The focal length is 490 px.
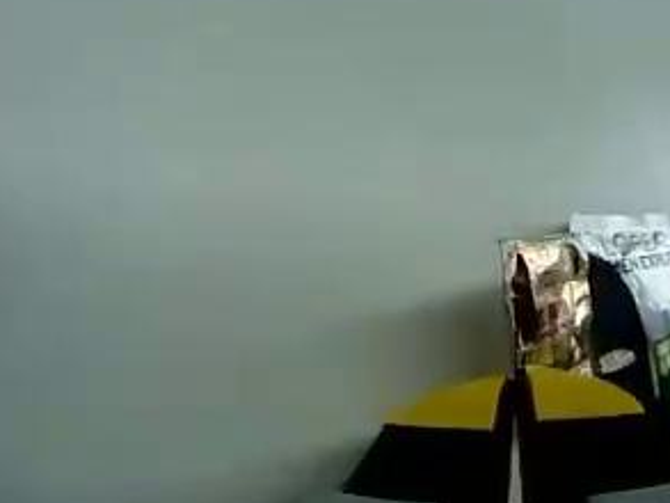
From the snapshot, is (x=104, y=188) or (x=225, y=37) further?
(x=225, y=37)

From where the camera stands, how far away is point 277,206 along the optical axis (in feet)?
0.469

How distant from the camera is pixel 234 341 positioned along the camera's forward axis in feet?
0.422

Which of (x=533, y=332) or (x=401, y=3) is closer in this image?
(x=533, y=332)

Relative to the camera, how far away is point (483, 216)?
6.77 inches

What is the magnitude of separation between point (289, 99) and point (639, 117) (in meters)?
0.218

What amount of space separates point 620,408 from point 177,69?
0.147 m

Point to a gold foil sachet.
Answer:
[549,302]

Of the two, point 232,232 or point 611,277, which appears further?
point 611,277

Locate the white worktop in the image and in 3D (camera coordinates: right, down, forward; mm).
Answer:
(170,58), at (-55, -55, 138)

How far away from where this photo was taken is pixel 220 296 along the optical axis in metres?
0.130

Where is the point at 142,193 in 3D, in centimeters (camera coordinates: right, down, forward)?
(-5.5, -1.3, 12.8)

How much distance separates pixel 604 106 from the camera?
0.227 metres

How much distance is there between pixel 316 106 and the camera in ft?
0.512

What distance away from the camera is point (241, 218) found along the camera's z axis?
13.8 cm

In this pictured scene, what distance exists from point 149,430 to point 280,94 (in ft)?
0.353

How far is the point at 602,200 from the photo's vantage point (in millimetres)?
204

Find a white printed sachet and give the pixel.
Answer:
[641,257]

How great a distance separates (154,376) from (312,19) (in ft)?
0.424

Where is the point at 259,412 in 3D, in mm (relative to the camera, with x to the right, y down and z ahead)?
(-23, 43, 126)
